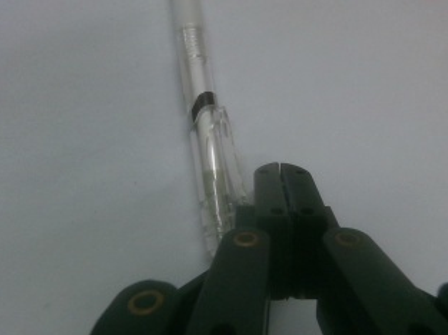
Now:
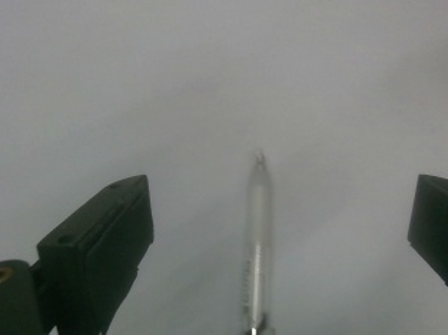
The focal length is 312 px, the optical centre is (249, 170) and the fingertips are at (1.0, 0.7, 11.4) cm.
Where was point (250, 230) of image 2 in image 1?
[179, 14]
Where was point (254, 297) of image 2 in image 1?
[192, 81]
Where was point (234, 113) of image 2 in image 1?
out of view
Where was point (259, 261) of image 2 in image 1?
[196, 43]
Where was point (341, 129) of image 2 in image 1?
out of view
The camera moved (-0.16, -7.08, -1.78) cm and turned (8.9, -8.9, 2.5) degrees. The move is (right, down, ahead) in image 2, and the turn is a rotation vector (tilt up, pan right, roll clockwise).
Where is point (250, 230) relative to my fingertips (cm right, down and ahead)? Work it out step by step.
In image 1: (179, 14)
Lens distortion: small
Corrected for the turn = (179, 14) rotated by (-8.9, 8.9, -2.5) degrees = (226, 75)
Parallax in y = 75 − 230 = -155 px
Pixels from centre = 75 − 170 = -95 px
Depth = (focal length × move down − pixels from centre × move ahead) ÷ parallax = (312 × (-7.08) − (-95) × (-1.78)) ÷ (-155) = (-2208.96 − 169.1) ÷ (-155) = -2378.06 ÷ (-155) = 15.3 cm
Right of the camera = (x − centre x) × depth ÷ focal length = (250 − 249) × 15.3 ÷ 312 = 0.0 cm
Down from the camera = (y − centre y) × depth ÷ focal length = (230 − 170) × 15.3 ÷ 312 = 2.9 cm
Offset = (right, down, depth) − fingertips = (0.0, 2.9, 15.3) − (1.0, 0.7, 11.4) = (-1.0, 2.2, 3.9) cm
Between the fingers? no
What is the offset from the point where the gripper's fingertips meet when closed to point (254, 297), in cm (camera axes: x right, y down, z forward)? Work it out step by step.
In image 1: (192, 81)
Lens distortion: small
Corrected for the turn = (192, 81) rotated by (-8.9, 8.9, -2.5) degrees = (240, 134)
Parallax in y = 134 − 297 = -163 px
Pixels from centre = 134 − 170 = -36 px
Depth = (focal length × move down − pixels from centre × move ahead) ÷ parallax = (312 × (-7.08) − (-36) × (-1.78)) ÷ (-163) = (-2208.96 − 64.08) ÷ (-163) = -2273.04 ÷ (-163) = 13.9 cm
Right of the camera = (x − centre x) × depth ÷ focal length = (254 − 249) × 13.9 ÷ 312 = 0.2 cm
Down from the camera = (y − centre y) × depth ÷ focal length = (297 − 170) × 13.9 ÷ 312 = 5.7 cm
Offset = (right, down, depth) − fingertips = (0.2, 5.7, 13.9) − (1.0, 0.7, 11.4) = (-0.8, 5.0, 2.5) cm
Between the fingers? no
